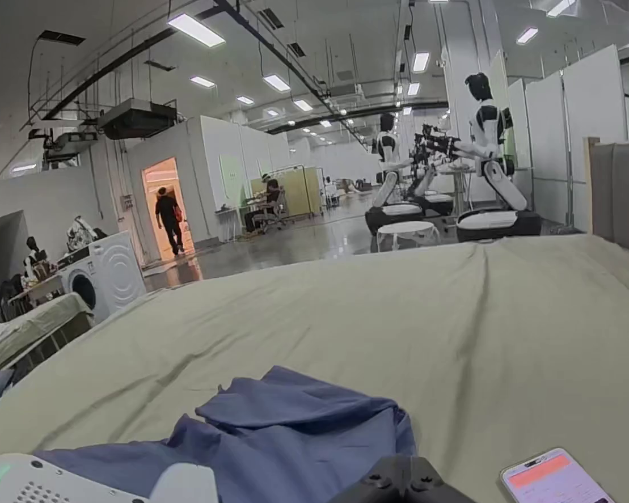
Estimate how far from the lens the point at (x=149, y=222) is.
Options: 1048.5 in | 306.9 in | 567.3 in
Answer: 306.9 in
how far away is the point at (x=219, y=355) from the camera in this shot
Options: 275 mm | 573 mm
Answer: 573 mm
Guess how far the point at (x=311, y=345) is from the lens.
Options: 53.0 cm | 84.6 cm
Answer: 53.0 cm
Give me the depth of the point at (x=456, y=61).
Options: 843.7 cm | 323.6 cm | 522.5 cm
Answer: 522.5 cm
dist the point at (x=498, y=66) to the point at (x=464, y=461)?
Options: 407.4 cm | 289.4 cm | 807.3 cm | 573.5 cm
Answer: 407.4 cm
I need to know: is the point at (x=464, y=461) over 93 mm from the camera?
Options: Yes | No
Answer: Yes
